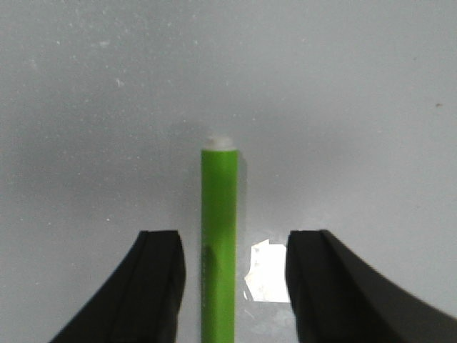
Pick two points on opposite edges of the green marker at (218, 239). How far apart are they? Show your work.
Real size ≈ 1.4 cm
Edge pixels: (202, 239), (235, 239)
Size in the image = 235 - 202 = 33 px
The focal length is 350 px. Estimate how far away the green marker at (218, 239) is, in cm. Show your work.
Depth = focal length · real size / size in the image = 350 · 1.4 / 33 = 14.8 cm
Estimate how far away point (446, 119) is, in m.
0.15
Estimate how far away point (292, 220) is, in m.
0.16
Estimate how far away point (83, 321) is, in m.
0.07
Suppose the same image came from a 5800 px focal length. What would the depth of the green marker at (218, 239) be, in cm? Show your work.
Depth = focal length · real size / size in the image = 5800 · 1.4 / 33 = 246.1 cm
